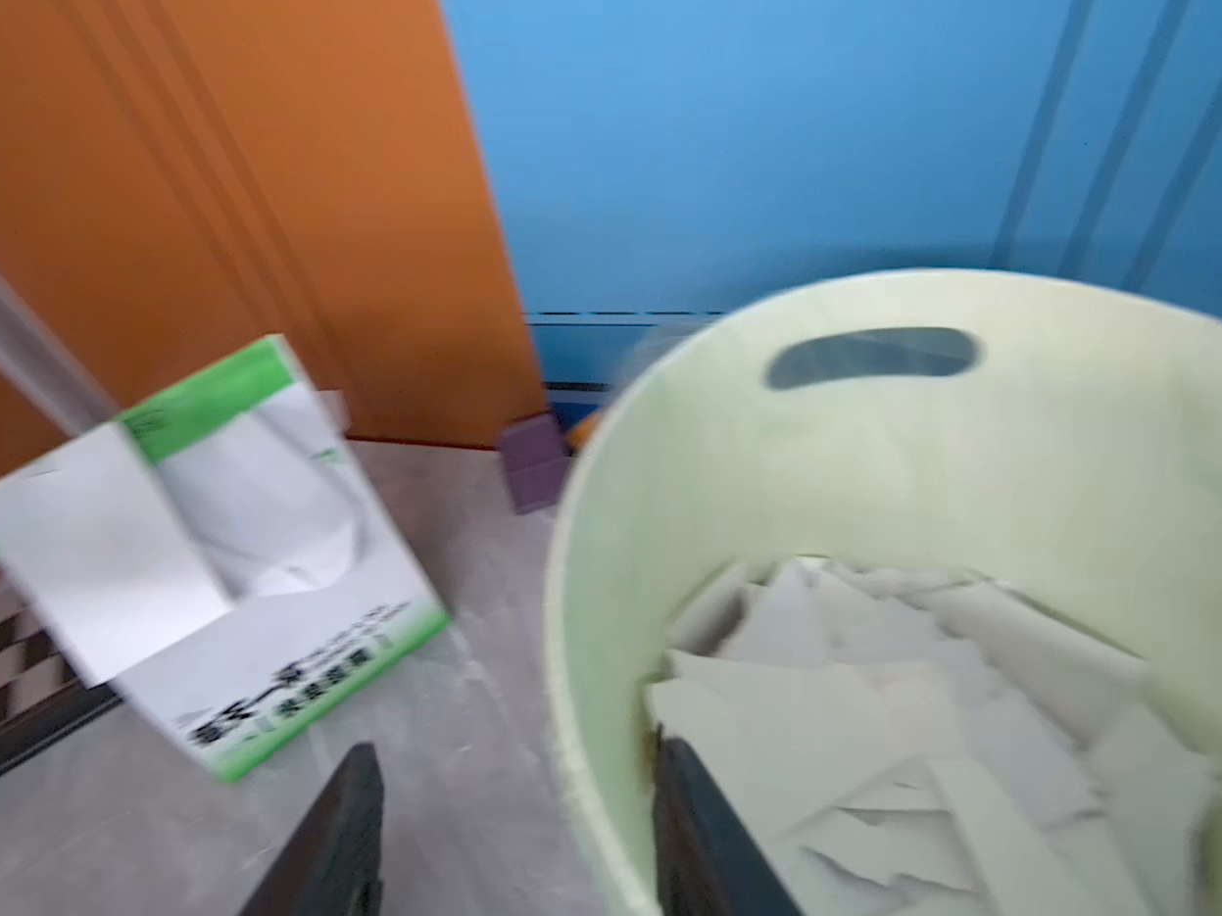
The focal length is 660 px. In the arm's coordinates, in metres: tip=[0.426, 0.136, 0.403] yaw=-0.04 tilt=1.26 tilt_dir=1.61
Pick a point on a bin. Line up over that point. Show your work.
Bin: pixel (1127, 457)
Going straight down, the gripper lands at: (613, 911)
Offset right in the image ≈ 0.214 m
Offset up in the image ≈ 0.144 m
Image right, in the arm's axes = (cos(yaw), sin(yaw)) = (cos(-0.04), sin(-0.04)) = (0.999, -0.040)
Image up, in the arm's axes = (-sin(yaw), cos(yaw)) = (0.040, 0.999)
Move = offset right × image right + offset up × image up = 0.214 × (0.999, -0.040) + 0.144 × (0.040, 0.999) = (0.220, 0.135) m
New position = tip + move = (0.426, 0.136) + (0.220, 0.135) = (0.646, 0.271) m
Distance to move = √(0.220² + 0.135²) = 0.258 m
Lined up before moving (within 0.02 m)? 0.258 ≥ 0.02, so no
